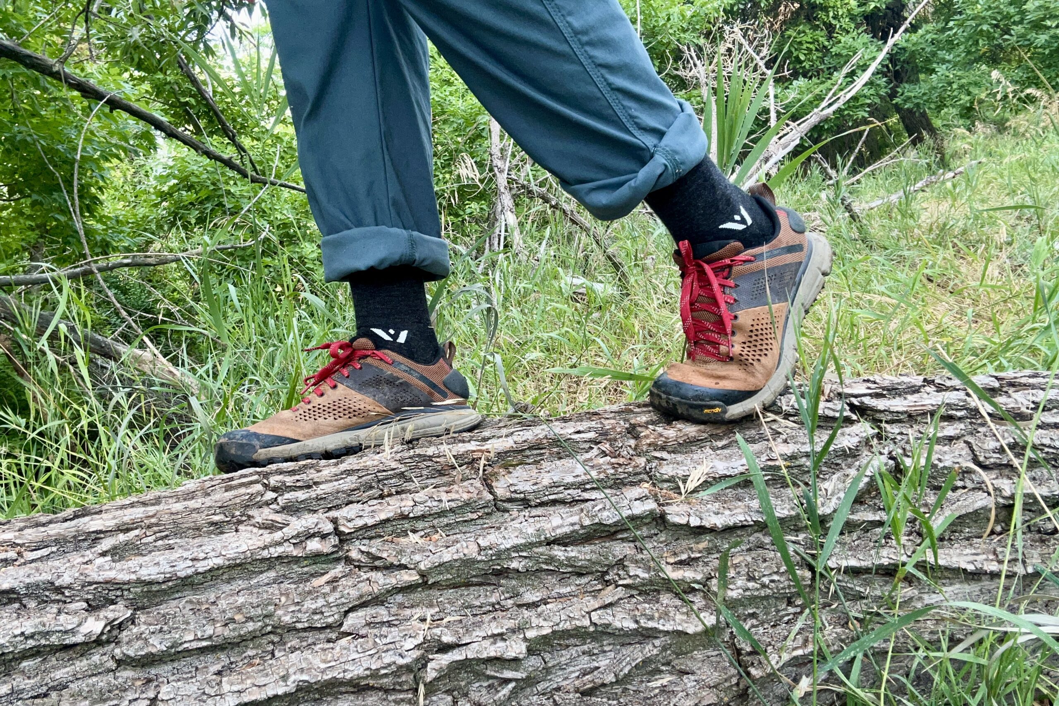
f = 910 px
### Compared to 190 millimeters, is the brown hiking shoe at (356, 409) wider?
no

### Compared to 200 millimeters, is the black wool sock at (710, 209) wider?
no

### Compared to 200 millimeters, is the mesh shoe upper at (362, 392) wider?
no

### how far is the black toe cap at (698, 392) from the rolled pant cuff at (651, 173) in real life
Give it in millimeters.
235 millimeters

